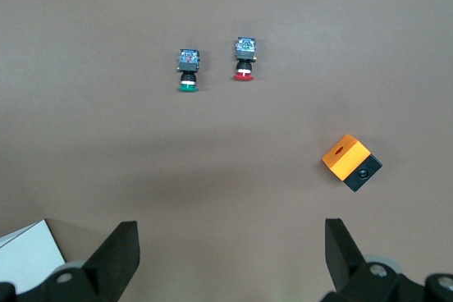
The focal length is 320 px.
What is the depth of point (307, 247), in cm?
65.9
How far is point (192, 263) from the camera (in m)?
0.665
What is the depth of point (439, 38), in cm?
61.0
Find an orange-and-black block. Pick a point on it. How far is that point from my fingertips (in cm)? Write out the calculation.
Where the fingertips would meet: at (232, 225), depth ≈ 16.4 cm
Orange-and-black block: at (350, 161), depth ≈ 56.0 cm
Forward = object depth − fingertip depth = 56.0 − 16.4 = 39.6 cm
Right of the fingertips ≈ 18.3 cm
Down from the fingertips ≈ 3.2 cm
Straight-line distance = √(forward² + right² + down²) = √(39.6² + 18.3² + 3.2²) = 43.7 cm
